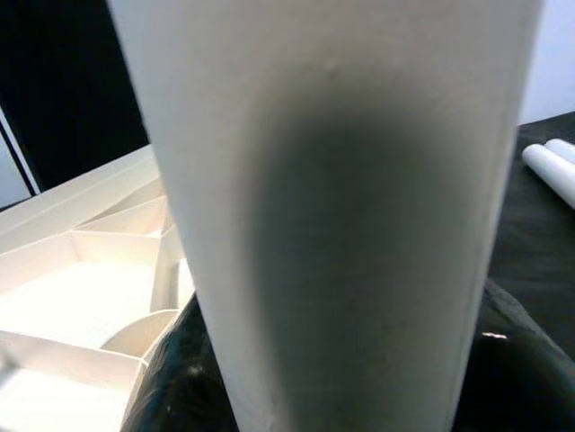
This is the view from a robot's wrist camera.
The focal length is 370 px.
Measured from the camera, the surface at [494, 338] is 0.062 m away.
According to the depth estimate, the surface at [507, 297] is 0.071 m from the camera.
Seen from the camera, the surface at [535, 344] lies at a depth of 0.061 m.
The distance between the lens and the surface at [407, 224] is 0.049 m.
